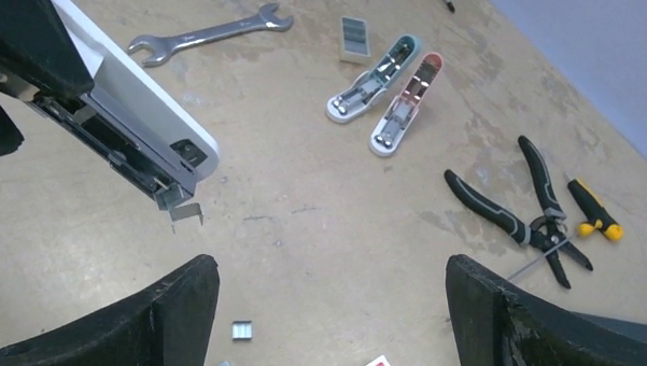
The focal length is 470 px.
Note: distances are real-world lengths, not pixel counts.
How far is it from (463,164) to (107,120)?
0.39 metres

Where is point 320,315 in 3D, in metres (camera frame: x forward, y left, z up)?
(0.357, 0.002, -0.103)

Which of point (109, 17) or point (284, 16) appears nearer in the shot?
point (109, 17)

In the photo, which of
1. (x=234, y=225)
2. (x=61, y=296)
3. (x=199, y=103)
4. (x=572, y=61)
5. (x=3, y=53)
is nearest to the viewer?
(x=3, y=53)

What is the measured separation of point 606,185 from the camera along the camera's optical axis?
0.53 m

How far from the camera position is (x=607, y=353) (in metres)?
0.07

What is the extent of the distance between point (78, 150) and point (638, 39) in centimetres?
61.9

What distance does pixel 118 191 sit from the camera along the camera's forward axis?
1.195 ft

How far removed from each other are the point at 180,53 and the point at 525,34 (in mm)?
459

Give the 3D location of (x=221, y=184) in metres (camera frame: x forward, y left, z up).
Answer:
(0.392, 0.085, -0.002)

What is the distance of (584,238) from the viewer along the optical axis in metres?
0.48

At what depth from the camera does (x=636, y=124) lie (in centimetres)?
59.5

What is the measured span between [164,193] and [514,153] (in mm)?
430

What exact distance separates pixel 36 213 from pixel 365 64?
1.122ft

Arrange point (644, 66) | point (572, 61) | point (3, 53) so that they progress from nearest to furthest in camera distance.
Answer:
point (3, 53) < point (644, 66) < point (572, 61)

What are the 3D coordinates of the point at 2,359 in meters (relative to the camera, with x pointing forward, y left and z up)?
(0.068, 0.047, -0.026)

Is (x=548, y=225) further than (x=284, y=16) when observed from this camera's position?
No

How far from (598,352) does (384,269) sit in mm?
329

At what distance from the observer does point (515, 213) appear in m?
0.47

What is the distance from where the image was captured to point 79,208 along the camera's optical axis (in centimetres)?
34.9

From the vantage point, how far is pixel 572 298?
0.43 m

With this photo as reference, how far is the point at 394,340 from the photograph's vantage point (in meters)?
0.36

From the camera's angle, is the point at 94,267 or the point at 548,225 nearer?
the point at 94,267
